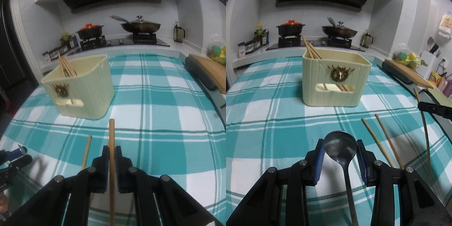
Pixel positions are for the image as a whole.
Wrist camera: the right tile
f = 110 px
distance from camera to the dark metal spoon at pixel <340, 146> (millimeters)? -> 114 mm
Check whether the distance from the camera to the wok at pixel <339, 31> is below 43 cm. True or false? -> false
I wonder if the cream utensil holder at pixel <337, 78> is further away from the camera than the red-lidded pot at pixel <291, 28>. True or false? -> false
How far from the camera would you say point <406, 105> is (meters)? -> 0.361 m
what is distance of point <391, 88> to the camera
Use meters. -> 0.436 m
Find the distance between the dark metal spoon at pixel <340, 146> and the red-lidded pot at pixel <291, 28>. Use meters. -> 0.887 m
